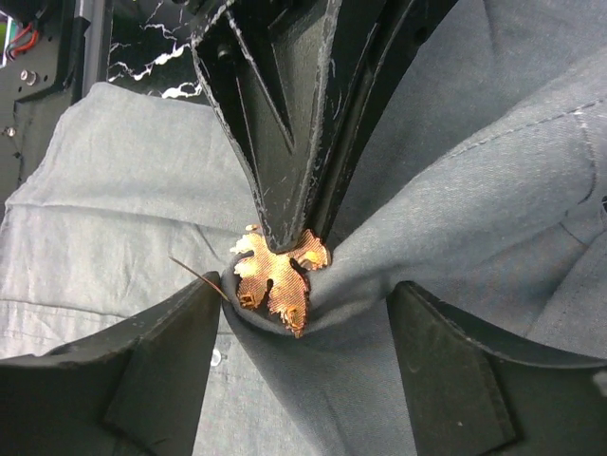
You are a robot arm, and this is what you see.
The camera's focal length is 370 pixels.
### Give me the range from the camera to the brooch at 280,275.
roughly 0.134 m

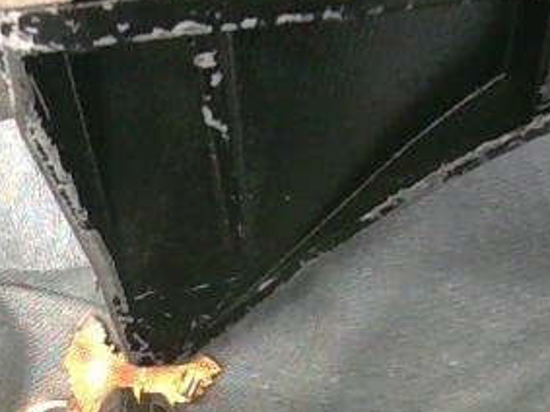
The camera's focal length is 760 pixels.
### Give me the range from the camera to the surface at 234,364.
roughly 0.153 m

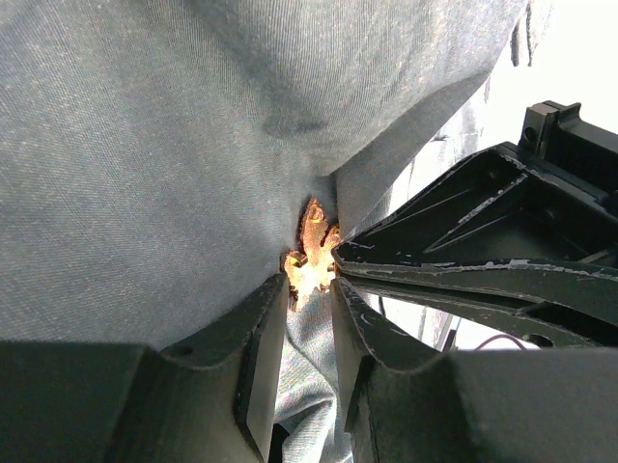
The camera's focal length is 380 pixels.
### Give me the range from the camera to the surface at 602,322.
roughly 0.122 m

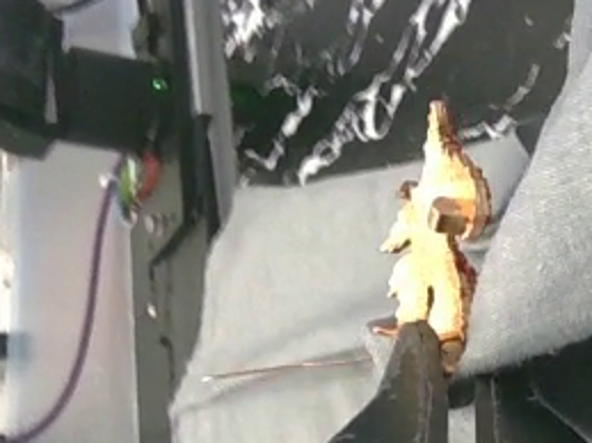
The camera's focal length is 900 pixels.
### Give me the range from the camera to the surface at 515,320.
roughly 0.121 m

